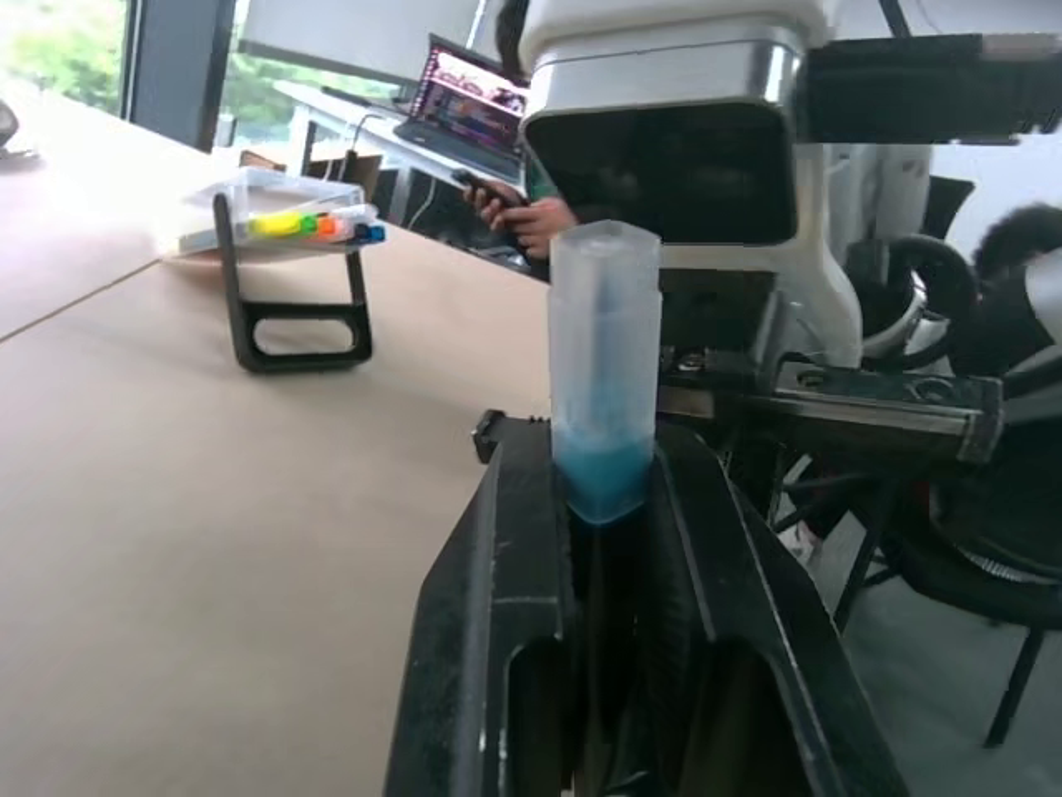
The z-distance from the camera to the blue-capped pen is 3 in.
